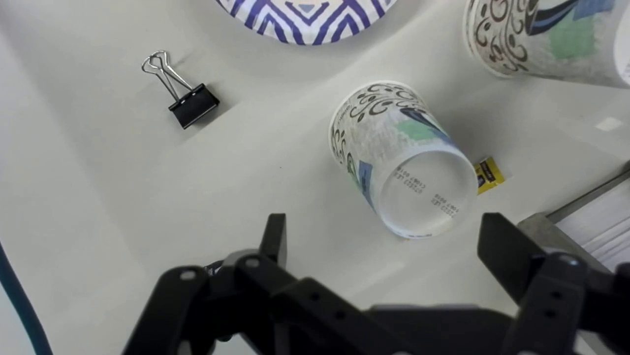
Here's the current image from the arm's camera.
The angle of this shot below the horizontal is 63°.
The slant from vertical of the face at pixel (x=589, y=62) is 6°.
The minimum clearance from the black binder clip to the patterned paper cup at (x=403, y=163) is 8.9 cm.
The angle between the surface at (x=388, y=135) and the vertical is 5°.
